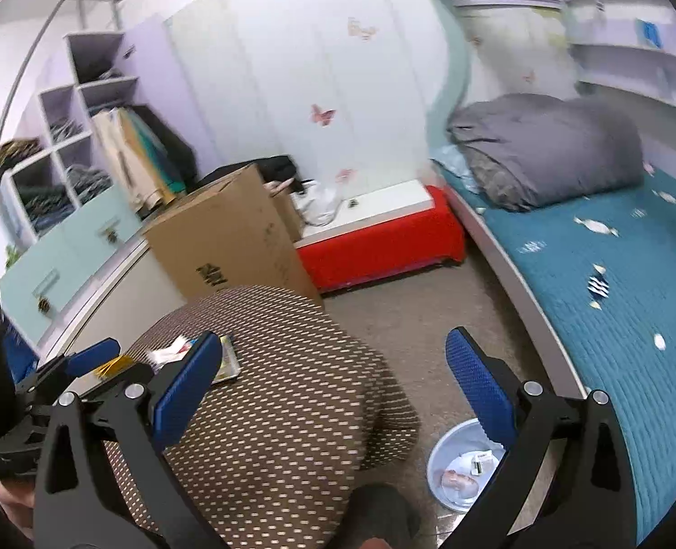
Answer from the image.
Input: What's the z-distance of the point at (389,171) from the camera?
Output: 144.5 centimetres
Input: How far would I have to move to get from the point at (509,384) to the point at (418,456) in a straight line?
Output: 90.5 centimetres
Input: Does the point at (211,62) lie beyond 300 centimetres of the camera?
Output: no
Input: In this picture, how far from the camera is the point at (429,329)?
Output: 115.1 centimetres
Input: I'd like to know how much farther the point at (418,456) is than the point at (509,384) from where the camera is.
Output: 67.6 centimetres
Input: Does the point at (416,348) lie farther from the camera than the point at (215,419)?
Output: yes
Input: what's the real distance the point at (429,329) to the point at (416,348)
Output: 11.1 centimetres
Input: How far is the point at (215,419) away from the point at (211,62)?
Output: 160.8 centimetres
